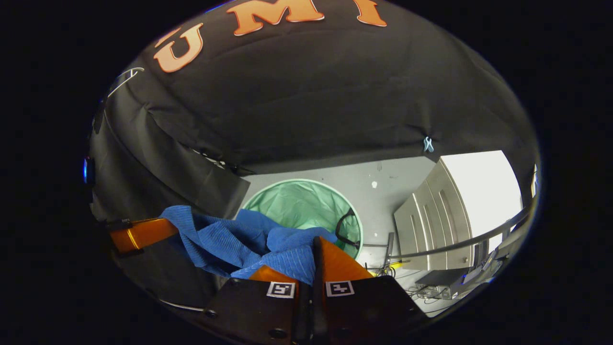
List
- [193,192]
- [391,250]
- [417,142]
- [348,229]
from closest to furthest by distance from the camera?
[348,229] < [391,250] < [193,192] < [417,142]

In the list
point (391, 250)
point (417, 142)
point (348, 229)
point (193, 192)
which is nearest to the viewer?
point (348, 229)

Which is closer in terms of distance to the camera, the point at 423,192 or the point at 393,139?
the point at 423,192

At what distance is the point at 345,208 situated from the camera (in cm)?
50.0

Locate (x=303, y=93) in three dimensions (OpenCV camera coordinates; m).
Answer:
(-0.022, -0.487, 0.694)

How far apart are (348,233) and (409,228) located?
0.380m

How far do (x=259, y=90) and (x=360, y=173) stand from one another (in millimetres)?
1007

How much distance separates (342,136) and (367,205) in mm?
586

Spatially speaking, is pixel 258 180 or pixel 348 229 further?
pixel 258 180

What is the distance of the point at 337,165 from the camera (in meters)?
1.313

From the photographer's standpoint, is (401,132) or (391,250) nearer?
(391,250)

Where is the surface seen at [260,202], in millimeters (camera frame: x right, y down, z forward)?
(-193, 121, 598)

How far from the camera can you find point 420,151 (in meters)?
1.145

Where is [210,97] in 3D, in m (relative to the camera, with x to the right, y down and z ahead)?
(-0.506, -0.465, 0.582)

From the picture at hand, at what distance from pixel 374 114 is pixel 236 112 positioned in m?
0.846

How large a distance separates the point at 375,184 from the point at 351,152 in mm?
355

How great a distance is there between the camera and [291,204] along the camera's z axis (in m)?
0.691

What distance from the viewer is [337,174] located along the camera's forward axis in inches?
49.71

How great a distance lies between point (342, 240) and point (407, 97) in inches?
39.65

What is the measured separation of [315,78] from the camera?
2.007 ft

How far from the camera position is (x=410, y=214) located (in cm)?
58.4

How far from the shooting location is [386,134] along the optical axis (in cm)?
104.6

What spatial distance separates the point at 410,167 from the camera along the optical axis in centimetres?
113.0
